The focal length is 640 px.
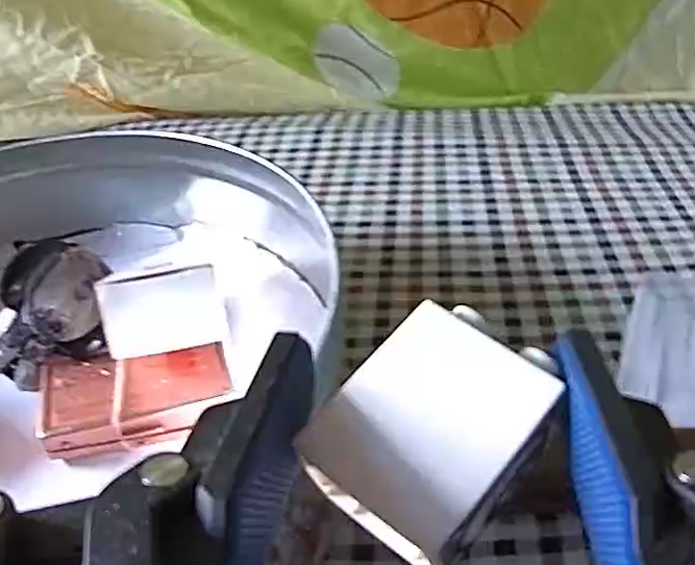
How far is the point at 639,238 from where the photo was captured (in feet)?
1.02

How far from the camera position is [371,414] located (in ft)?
0.35

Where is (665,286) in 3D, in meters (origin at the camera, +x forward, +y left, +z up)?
(0.235, -0.127, -0.004)

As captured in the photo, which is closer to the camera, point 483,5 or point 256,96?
point 483,5

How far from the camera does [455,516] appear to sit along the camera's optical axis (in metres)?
0.10

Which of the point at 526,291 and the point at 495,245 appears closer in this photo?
the point at 526,291

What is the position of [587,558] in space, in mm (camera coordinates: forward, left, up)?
(170, -68, -85)

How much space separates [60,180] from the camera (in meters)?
0.31

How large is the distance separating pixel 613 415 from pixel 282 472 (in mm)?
53

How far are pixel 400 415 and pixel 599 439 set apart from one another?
1.31 inches

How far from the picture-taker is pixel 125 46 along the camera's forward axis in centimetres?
44.5

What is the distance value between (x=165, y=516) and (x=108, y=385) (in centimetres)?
15.4

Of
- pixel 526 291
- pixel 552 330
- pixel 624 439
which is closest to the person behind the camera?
pixel 624 439

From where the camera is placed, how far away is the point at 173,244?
311mm

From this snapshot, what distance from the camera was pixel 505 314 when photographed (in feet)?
0.89

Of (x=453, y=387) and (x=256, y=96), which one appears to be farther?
(x=256, y=96)

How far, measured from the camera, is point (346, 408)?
4.22 inches

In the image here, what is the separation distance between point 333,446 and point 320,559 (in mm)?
94

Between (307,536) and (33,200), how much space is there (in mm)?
240

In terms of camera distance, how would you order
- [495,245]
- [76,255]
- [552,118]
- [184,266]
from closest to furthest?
[184,266]
[76,255]
[495,245]
[552,118]

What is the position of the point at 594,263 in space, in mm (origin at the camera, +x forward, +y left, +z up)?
(296, -120, 7)

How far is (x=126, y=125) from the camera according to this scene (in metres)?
0.49

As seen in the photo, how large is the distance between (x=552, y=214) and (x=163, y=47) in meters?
0.31
